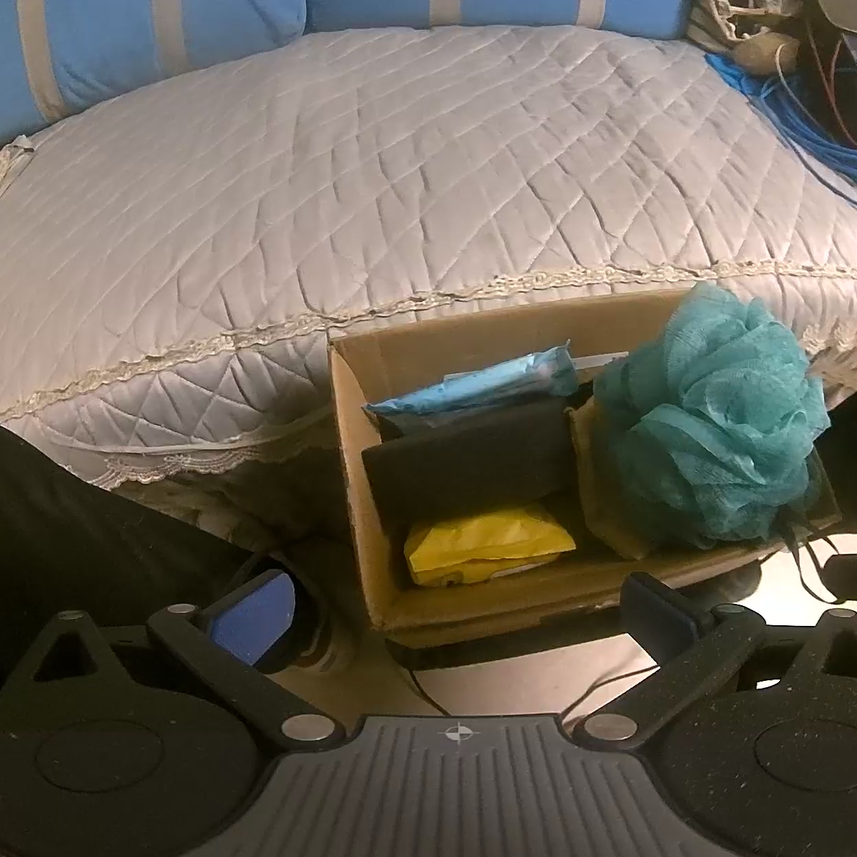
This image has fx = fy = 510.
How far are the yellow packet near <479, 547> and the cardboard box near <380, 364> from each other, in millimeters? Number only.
117
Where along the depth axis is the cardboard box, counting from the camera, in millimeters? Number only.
286
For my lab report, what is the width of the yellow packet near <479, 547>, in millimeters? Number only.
32
